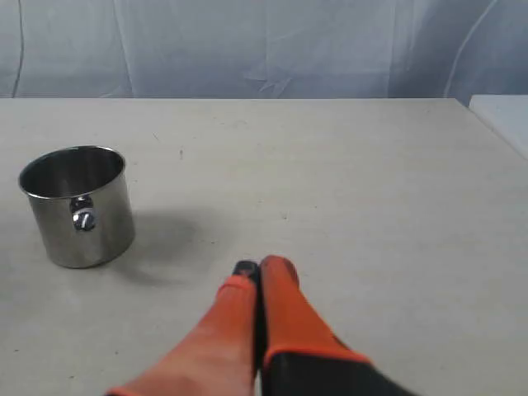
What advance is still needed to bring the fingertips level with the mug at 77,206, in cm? about 19.0 centimetres
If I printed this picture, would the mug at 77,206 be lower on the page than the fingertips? no
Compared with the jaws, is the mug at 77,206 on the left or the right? left
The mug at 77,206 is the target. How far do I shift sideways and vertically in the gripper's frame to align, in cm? left 14.2 centimetres and down 5.9 centimetres
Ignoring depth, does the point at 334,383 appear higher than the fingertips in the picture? no
